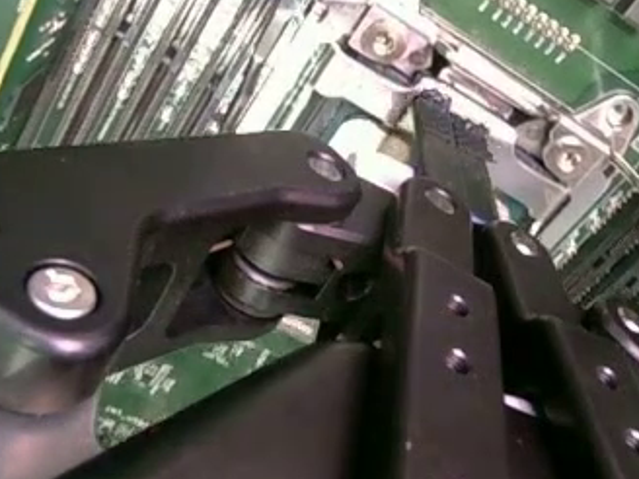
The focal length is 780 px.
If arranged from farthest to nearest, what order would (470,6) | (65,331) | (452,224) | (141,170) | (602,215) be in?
(602,215), (470,6), (452,224), (141,170), (65,331)

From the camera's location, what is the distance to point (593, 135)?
0.515 ft

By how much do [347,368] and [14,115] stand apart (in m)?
0.100

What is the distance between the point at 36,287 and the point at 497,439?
4.5 cm

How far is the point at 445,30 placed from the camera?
0.488ft

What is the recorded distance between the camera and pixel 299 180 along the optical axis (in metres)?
0.108

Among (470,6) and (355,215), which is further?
(470,6)

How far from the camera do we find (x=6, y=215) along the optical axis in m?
0.076

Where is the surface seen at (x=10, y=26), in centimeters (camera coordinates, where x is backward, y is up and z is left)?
(-16.0, 4.4, 6.3)

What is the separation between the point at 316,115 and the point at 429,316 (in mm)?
83

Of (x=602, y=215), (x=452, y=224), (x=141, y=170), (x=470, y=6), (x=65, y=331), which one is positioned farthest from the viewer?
(x=602, y=215)

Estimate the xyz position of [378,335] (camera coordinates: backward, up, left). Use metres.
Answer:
(-0.096, -0.012, -0.007)

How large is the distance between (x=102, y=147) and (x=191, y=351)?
4.70 inches

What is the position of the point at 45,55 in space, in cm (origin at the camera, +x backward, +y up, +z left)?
(-14.8, 3.5, 5.2)

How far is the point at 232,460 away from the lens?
68mm

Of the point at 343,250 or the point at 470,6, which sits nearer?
the point at 343,250

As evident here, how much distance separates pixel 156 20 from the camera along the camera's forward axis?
0.504 ft

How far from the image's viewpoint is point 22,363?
0.067 metres

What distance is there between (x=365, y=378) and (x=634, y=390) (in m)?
0.034

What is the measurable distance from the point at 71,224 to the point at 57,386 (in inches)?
0.67

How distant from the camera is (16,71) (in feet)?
0.443

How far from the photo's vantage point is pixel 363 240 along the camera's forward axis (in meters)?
0.113

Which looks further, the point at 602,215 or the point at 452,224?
the point at 602,215
